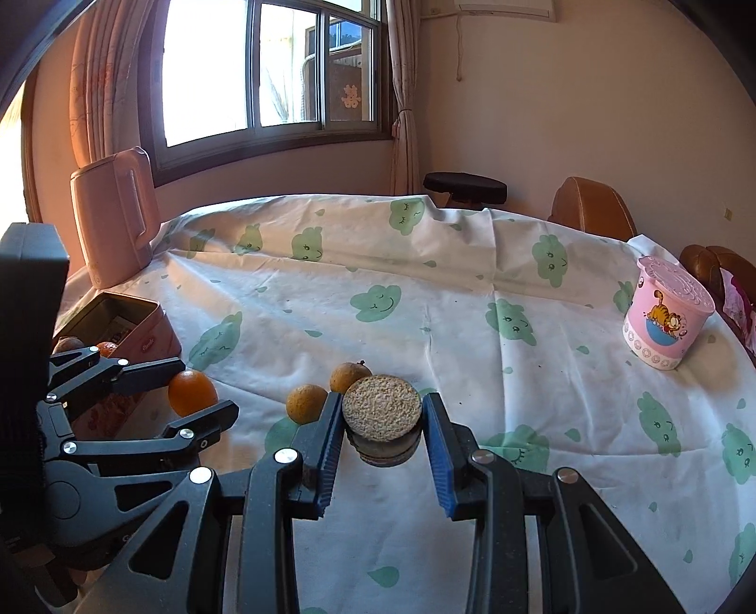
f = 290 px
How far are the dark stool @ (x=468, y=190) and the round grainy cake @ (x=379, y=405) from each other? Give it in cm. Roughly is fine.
190 cm
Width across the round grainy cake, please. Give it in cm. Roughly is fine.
3 cm
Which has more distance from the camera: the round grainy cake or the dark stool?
The dark stool
